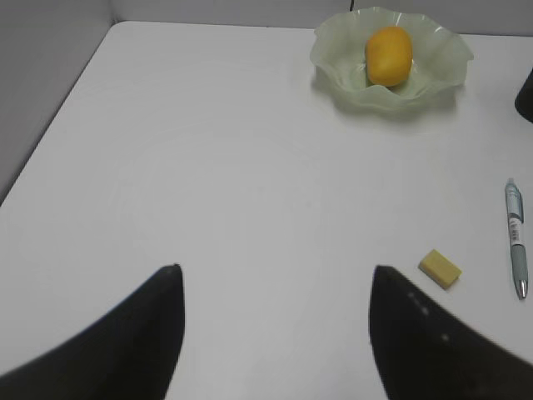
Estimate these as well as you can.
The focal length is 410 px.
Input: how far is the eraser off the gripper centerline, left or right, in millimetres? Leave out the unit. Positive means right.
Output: 154
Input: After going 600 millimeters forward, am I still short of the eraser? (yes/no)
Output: No
